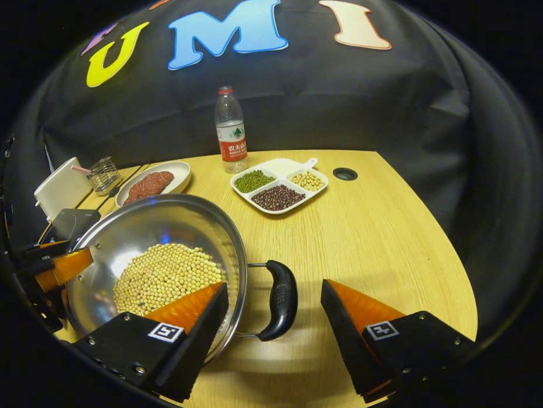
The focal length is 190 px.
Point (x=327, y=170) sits 39.9cm from the camera.
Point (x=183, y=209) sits 23.1cm from the camera.
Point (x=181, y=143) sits 51.5cm from the camera.
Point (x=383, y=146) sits 45.8cm from the camera.
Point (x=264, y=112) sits 44.3cm from the camera.
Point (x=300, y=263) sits 22.1cm from the camera.
